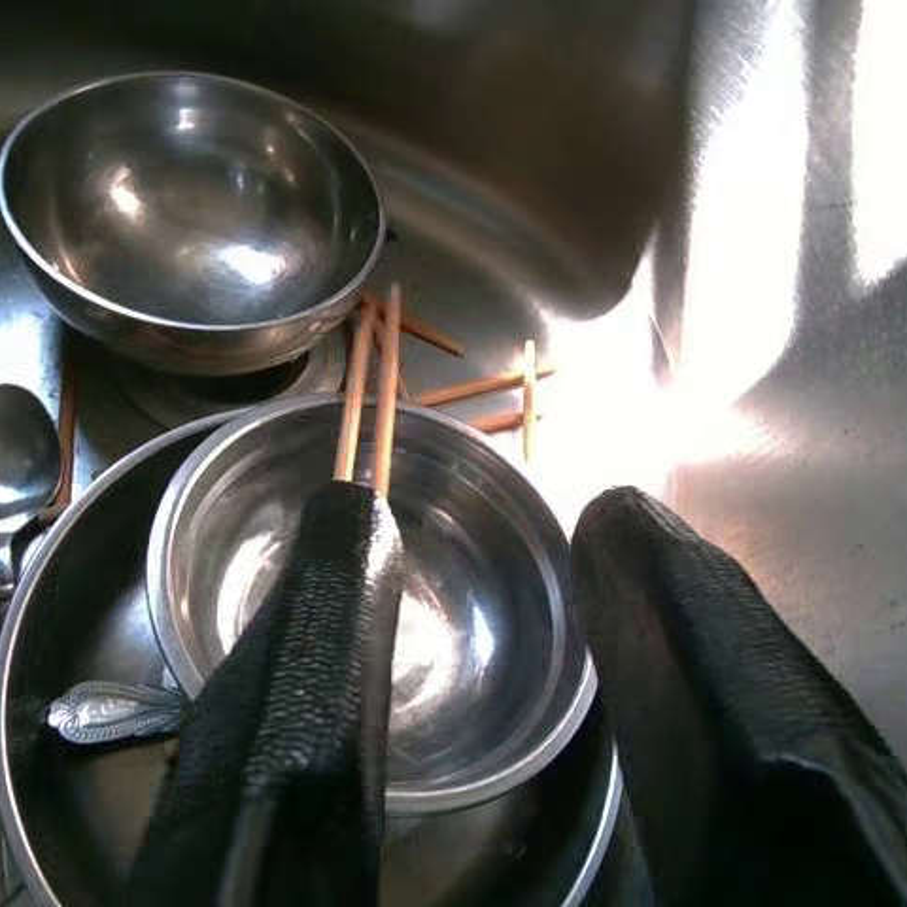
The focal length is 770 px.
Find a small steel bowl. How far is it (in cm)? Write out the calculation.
Position in the image: (191, 218)
Edge pixels: (12, 130), (354, 301)
Span in the image = √((354 - 12)² + (301 - 130)²) = 382 px
Physical span ≈ 15.1 cm
Depth = focal length × physical span / span in the image = 770 × 15.1 / 382 = 30.4 cm
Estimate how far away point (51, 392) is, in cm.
31.1
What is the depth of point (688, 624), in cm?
7.0
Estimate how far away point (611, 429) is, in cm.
36.8
